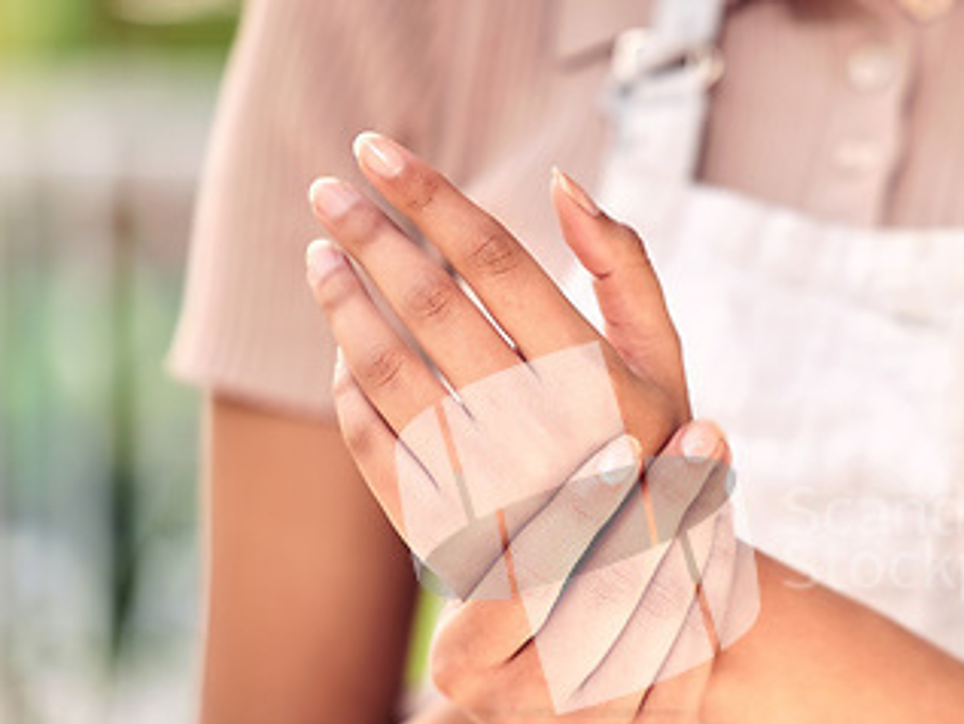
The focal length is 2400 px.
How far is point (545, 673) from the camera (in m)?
0.633
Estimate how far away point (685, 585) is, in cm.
62.5
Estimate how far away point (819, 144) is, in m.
0.887
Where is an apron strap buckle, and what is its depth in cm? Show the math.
Pixel: (661, 62)
Edge pixels: (612, 56), (722, 65)
Apparent size = sqrt((722 - 612)^2 + (65 - 56)^2) = 110 px
Physical size ≈ 4.0 cm
Distance = focal length * physical size / apparent size = 2400 * 4.0 / 110 = 87.3 cm
